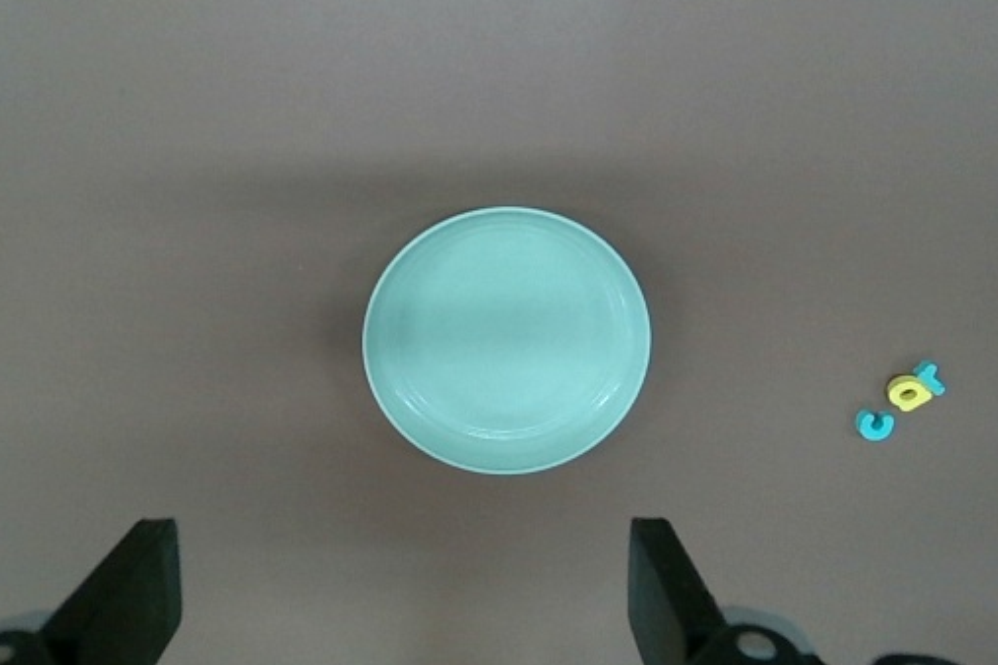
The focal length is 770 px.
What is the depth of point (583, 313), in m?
0.54
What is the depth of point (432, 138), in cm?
51.4
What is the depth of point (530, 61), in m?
0.50
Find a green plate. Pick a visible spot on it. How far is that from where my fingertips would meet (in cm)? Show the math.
Where the fingertips would meet: at (407, 534), depth ~ 16.4 cm
Green plate: at (508, 321), depth ~ 54.3 cm
Ahead = object depth - fingertip depth = 54.3 - 16.4 = 37.9 cm
Right of the fingertips ~ 4.9 cm
Down from the fingertips ~ -0.9 cm
Distance = sqrt(ahead**2 + right**2 + down**2) = sqrt(37.9**2 + 4.9**2 + (-0.9)**2) = 38.2 cm
